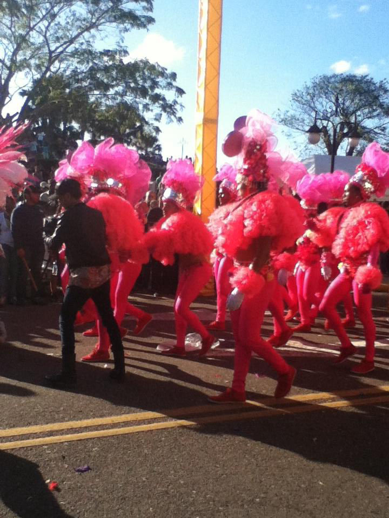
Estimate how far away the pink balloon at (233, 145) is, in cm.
480.5
